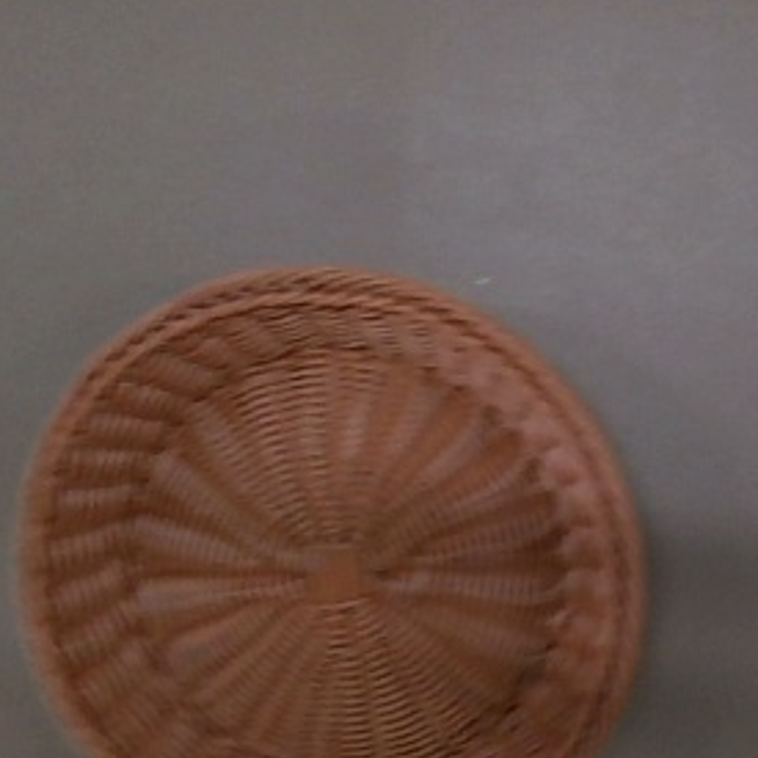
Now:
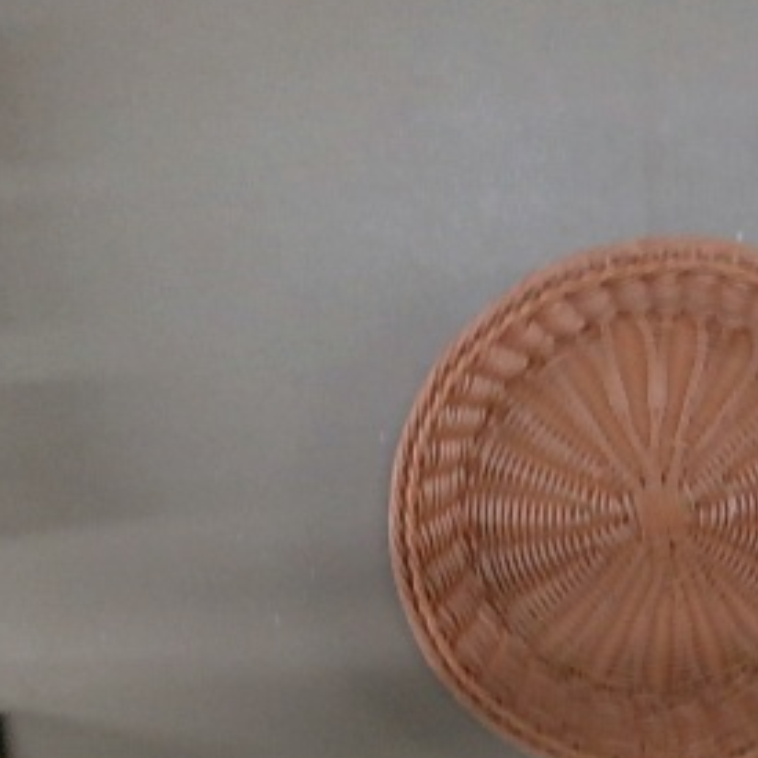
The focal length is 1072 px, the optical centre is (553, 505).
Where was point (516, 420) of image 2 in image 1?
[197, 440]
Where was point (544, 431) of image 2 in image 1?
[228, 459]
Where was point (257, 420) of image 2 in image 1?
out of view
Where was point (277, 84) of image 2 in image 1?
out of view
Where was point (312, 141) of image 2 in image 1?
[29, 93]
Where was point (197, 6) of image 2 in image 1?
out of view
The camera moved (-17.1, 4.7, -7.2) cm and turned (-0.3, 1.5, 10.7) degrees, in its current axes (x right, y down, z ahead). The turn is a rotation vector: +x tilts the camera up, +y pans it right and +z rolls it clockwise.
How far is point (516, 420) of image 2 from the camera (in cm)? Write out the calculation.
Match in image 1: (197, 440)
Lens distortion: small
Without the rotation = (197, 440) rotated by (0.3, -1.5, -10.7) degrees = (159, 504)
Disparity in x = 159 − 516 = -357 px
Pixels from centre = 159 − 553 = -394 px
Depth = (focal length × move right − pixels from centre × move ahead) / disparity = (1072 × (-17.1) − (-394) × (-7.2)) / (-357) = (-18331.2 − 2836.8) / (-357) = -21168 / (-357) = 59.3 cm
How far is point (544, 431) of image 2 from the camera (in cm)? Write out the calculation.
Match in image 1: (228, 459)
Lens distortion: small
Without the rotation = (228, 459) rotated by (0.3, -1.5, -10.7) degrees = (194, 517)
Disparity in x = 194 − 544 = -350 px
Pixels from centre = 194 − 553 = -359 px
Depth = (focal length × move right − pixels from centre × move ahead) / disparity = (1072 × (-17.1) − (-359) × (-7.2)) / (-350) = (-18331.2 − 2584.8) / (-350) = -20916 / (-350) = 59.8 cm
